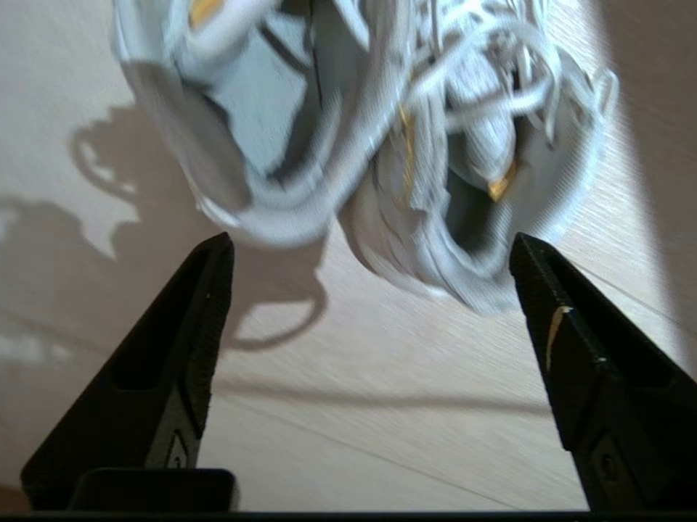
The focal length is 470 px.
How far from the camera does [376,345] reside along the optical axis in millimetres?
346

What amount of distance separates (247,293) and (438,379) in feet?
0.517

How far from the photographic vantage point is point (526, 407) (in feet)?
1.215

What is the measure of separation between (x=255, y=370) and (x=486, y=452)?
0.196 metres

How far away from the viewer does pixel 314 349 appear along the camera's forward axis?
0.343 meters

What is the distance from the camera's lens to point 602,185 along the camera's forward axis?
0.326m

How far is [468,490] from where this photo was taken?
0.387 metres

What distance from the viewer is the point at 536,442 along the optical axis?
0.380 meters

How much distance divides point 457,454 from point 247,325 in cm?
19.7

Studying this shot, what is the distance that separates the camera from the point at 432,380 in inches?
14.04

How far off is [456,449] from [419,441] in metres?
0.032

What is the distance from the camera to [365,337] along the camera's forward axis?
34.3 cm

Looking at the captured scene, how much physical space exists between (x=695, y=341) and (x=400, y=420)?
23.7 cm

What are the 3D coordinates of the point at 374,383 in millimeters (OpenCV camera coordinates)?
(19, 92, 353)

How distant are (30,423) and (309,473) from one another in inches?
8.75

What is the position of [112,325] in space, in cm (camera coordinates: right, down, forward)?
(-17.3, 4.7, 33.7)

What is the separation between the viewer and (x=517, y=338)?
356 millimetres

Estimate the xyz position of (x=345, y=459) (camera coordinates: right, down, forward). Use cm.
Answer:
(-0.3, 15.6, 36.8)
